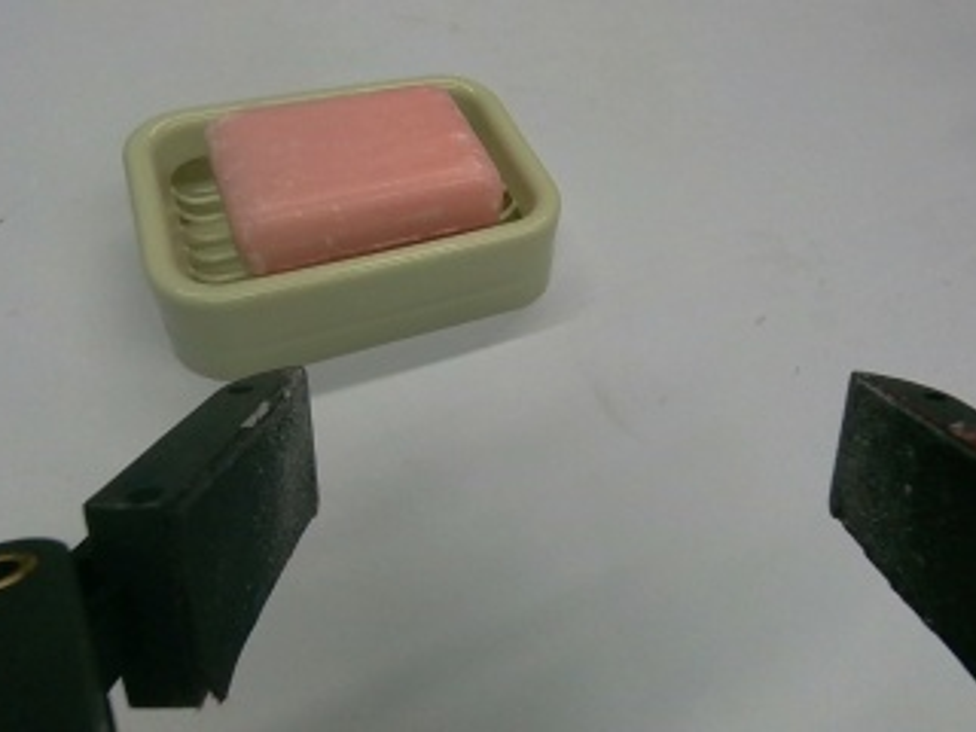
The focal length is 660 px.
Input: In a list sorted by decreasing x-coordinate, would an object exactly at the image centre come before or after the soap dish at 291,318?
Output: Before.
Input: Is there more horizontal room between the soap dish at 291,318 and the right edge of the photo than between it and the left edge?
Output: Yes.
